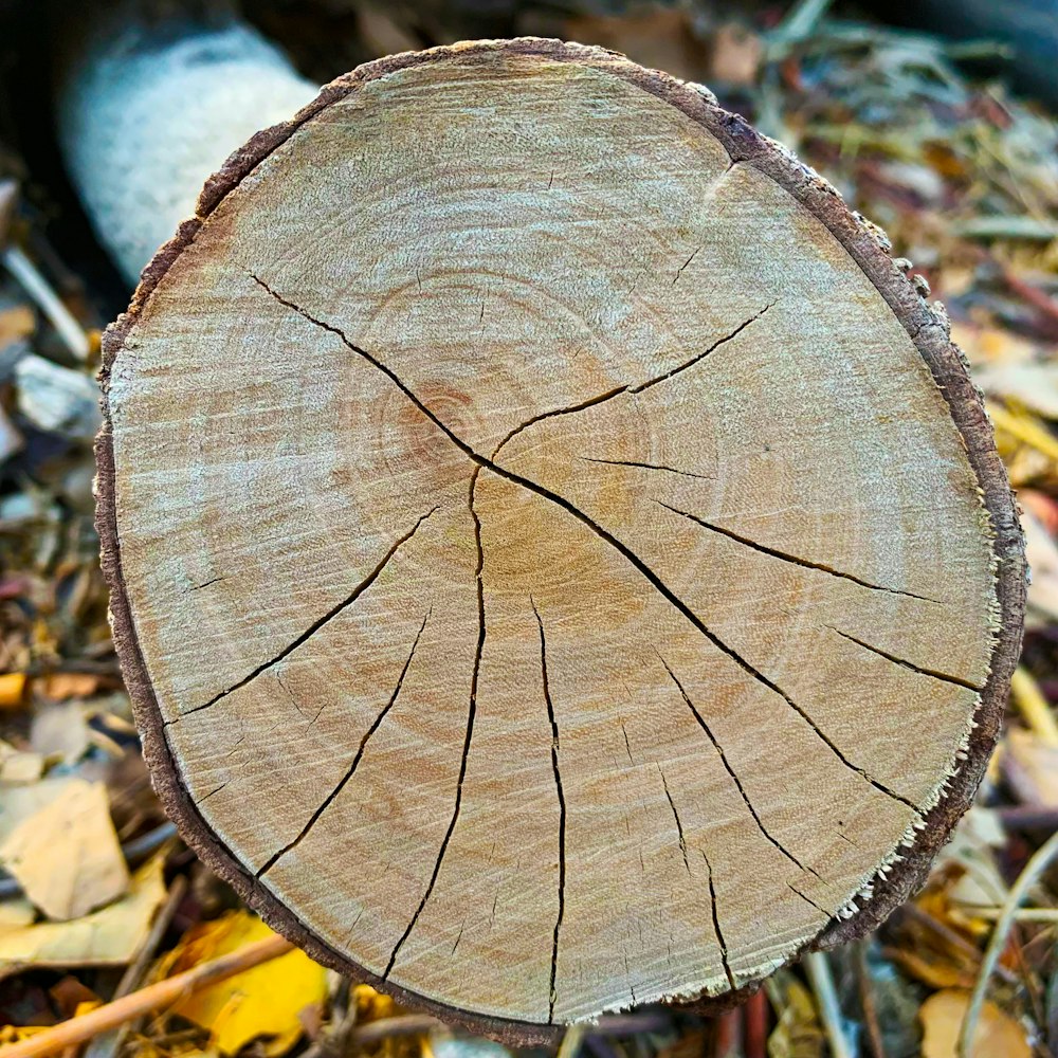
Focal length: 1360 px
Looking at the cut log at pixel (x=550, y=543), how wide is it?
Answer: The width of the cut log at pixel (x=550, y=543) is 0.170 m.
